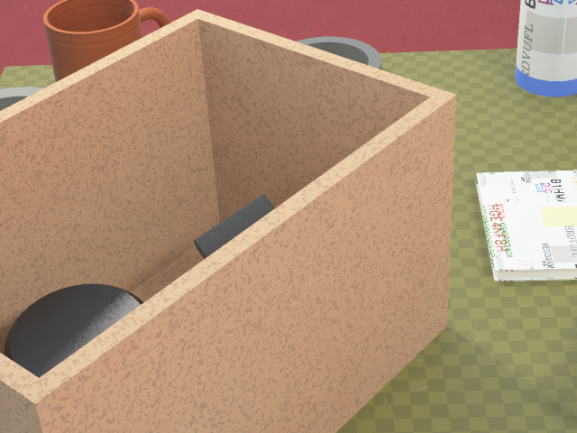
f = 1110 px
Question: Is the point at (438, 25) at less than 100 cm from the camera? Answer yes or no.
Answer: No

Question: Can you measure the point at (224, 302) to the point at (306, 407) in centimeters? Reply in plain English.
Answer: approx 12.1 cm

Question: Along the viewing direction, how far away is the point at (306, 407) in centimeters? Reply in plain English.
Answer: The depth is 60.6 cm.

